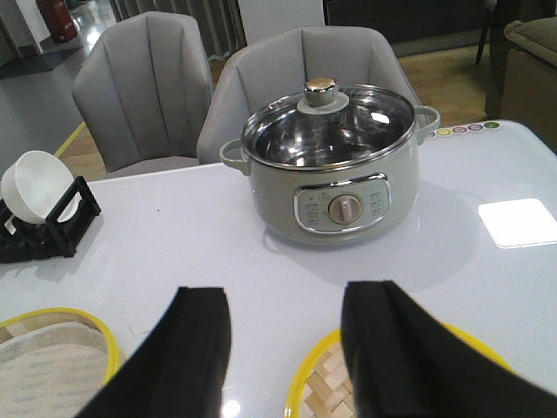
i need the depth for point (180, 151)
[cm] about 151.9 centimeters
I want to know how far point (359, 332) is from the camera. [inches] about 3.6 inches
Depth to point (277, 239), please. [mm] about 632 millimeters
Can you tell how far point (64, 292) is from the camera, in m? about 0.616 meters
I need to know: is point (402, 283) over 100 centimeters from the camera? no
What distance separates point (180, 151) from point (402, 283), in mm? about 1142 millimeters
